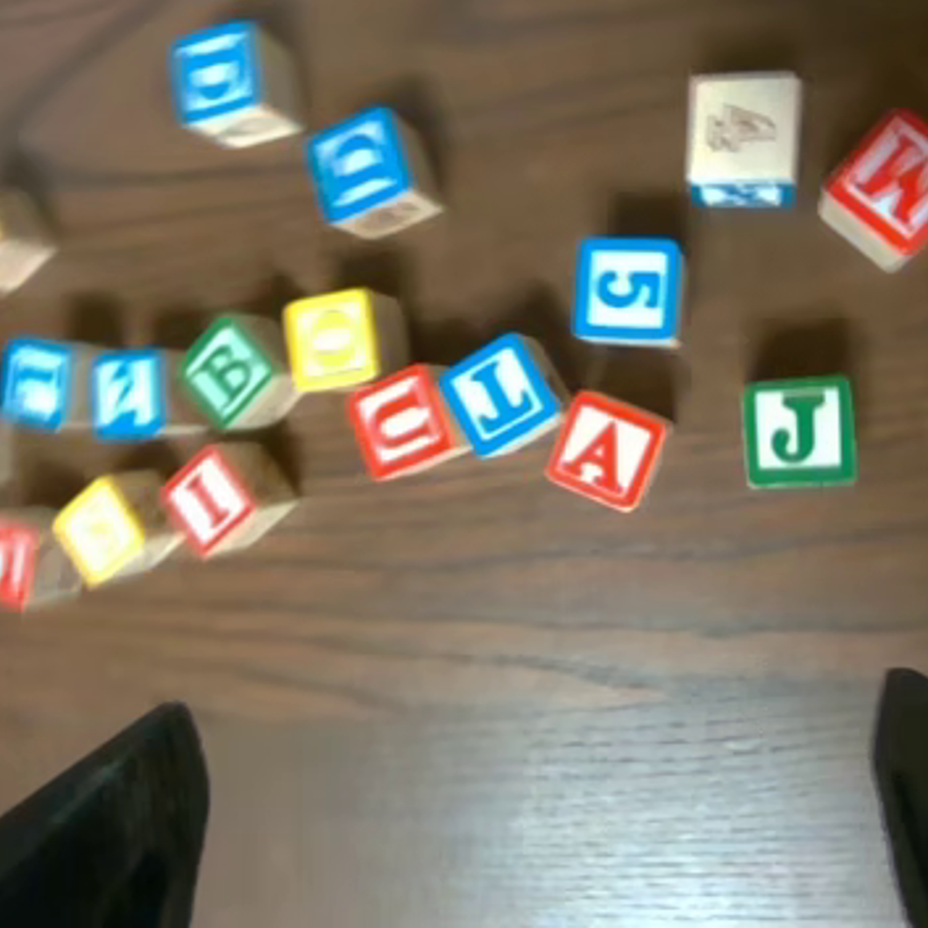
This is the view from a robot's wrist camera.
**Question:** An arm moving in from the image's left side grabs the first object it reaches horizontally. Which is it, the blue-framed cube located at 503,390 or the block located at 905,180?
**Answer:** the blue-framed cube

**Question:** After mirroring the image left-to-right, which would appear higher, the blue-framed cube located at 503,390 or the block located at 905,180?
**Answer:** the block

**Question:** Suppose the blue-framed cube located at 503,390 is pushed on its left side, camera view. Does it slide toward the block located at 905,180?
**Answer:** yes

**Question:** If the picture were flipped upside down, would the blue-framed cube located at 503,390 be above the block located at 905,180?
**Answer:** yes

